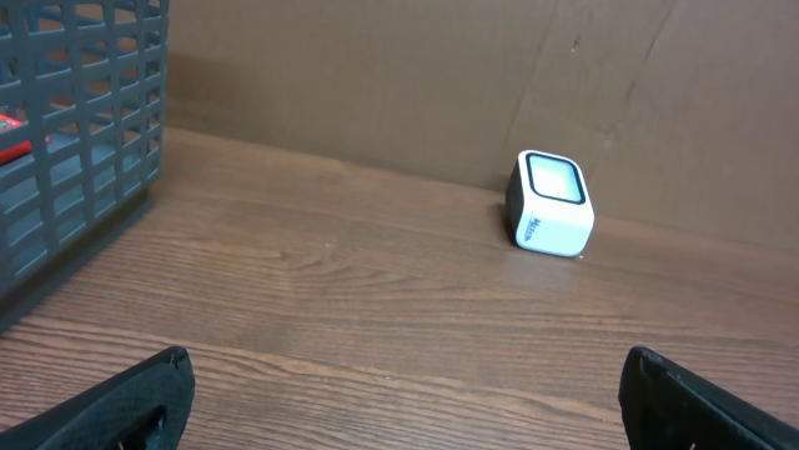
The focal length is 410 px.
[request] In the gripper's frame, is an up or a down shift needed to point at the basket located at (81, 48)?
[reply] up
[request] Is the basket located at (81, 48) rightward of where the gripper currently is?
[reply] no
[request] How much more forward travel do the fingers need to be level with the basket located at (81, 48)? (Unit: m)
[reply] 0.201 m
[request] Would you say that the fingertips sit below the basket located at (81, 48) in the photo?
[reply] yes
